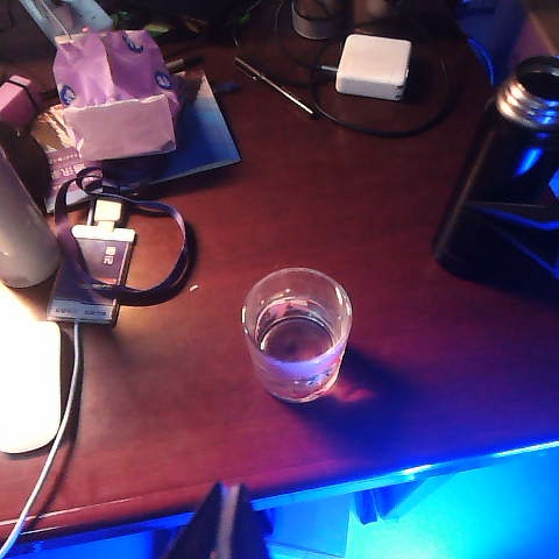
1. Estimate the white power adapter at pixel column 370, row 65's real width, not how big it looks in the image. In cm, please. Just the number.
7.8
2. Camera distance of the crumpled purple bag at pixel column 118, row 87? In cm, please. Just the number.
50.7
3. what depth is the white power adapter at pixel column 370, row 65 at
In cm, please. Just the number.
61.0
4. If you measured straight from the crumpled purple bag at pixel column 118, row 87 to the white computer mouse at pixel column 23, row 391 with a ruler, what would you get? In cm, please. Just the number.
29.0
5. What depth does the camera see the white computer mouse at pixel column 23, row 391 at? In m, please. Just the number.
0.442
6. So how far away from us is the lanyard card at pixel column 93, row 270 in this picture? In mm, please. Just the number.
504
